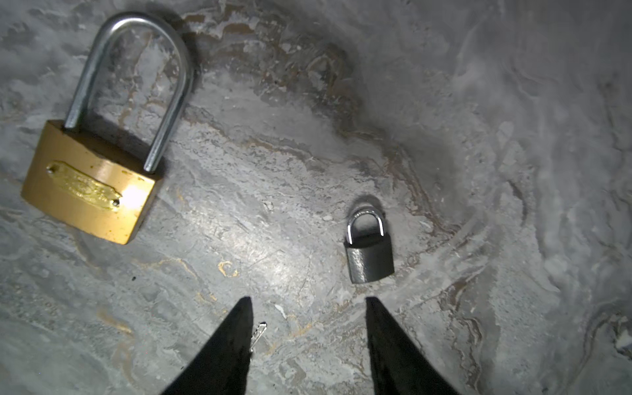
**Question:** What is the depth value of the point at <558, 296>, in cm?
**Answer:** It's 19.0 centimetres away.

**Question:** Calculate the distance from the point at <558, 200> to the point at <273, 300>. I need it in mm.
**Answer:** Around 225 millimetres, point to point.

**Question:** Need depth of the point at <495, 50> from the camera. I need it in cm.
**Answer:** Looks like 13.4 centimetres.

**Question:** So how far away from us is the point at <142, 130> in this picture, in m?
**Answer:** Somewhere near 0.128 metres.

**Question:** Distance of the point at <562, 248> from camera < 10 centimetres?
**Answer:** No.

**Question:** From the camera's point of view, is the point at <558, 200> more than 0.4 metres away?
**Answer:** No.

